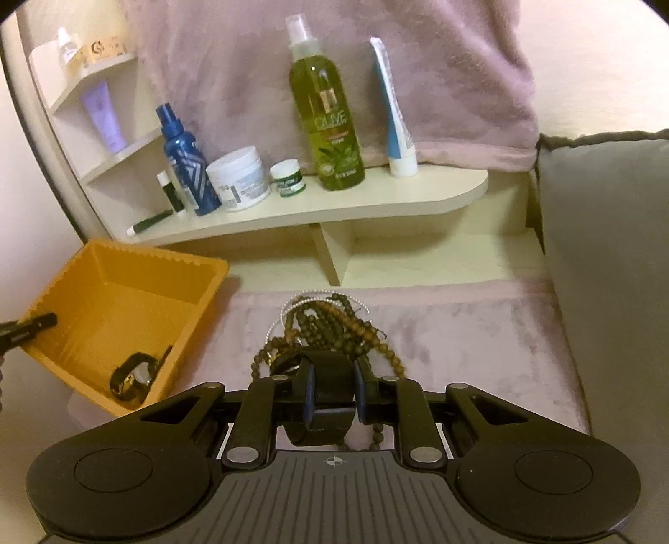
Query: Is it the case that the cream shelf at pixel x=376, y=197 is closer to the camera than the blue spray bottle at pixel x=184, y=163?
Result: yes
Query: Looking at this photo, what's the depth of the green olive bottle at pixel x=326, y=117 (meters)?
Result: ~0.253 m
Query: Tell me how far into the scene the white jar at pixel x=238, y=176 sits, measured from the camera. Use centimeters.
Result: ~31.1 cm
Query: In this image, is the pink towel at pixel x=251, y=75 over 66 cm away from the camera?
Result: no
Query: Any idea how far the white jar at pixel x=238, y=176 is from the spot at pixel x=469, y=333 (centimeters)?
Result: ~27.8 cm
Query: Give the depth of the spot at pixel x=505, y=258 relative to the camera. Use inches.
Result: ~12.4 in
